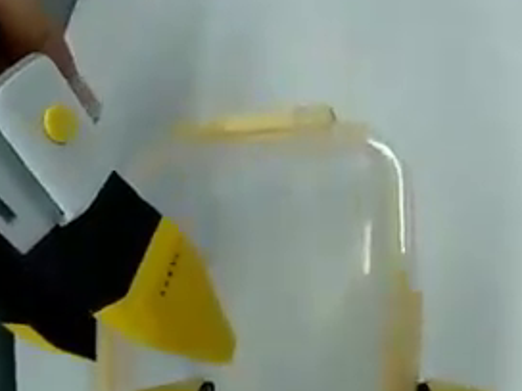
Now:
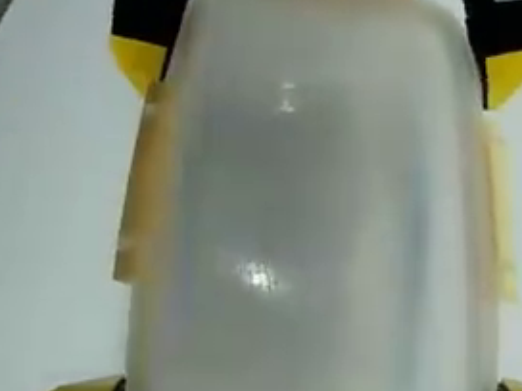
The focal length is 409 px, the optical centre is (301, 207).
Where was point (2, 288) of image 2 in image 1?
[72, 381]
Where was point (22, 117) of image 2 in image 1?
hidden
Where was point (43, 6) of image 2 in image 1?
hidden
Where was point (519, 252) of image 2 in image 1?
[521, 352]
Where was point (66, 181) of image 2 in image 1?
hidden
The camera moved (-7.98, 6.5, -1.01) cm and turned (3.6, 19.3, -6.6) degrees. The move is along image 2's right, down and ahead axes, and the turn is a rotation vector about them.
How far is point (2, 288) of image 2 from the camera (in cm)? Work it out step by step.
Match in image 1: (72, 381)
Lens distortion: too large to triangulate
Estimated depth: about 16.1 cm
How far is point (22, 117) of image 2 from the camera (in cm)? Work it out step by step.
Match in image 1: hidden, so can't triangulate
Estimated depth: about 18.6 cm
